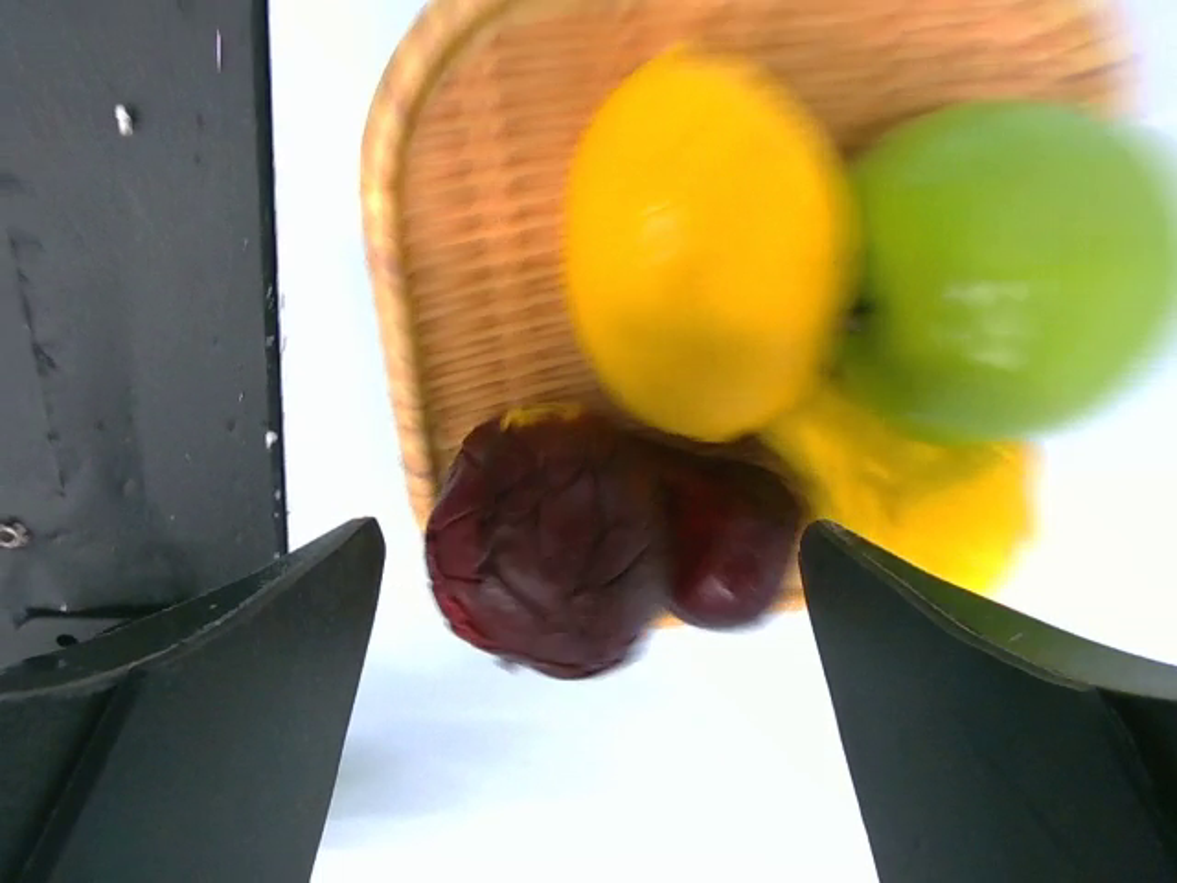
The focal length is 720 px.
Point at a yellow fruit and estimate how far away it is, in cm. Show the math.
Position in the image: (708, 234)
Opposite edges: (567, 226), (849, 269)
Apparent span = √((849 − 567)² + (269 − 226)²) = 285 px
True span ≈ 5.9 cm
Distance from the camera = focal length × true span / apparent span = 720 × 5.9 / 285 = 14.9 cm
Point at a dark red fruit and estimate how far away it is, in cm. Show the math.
Position in the image: (545, 532)
Opposite edges: (547, 412), (547, 674)
Apparent span = 674 − 412 = 262 px
True span ≈ 6.3 cm
Distance from the camera = focal length × true span / apparent span = 720 × 6.3 / 262 = 17.3 cm
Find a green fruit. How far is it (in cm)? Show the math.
Position in the image: (1019, 267)
Opposite edges: (1001, 437), (1023, 101)
Apparent span = √((1023 − 1001)² + (437 − 101)²) = 337 px
True span ≈ 6.9 cm
Distance from the camera = focal length × true span / apparent span = 720 × 6.9 / 337 = 14.7 cm
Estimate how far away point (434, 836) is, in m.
0.318
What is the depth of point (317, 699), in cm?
11.4
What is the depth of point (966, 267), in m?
0.136
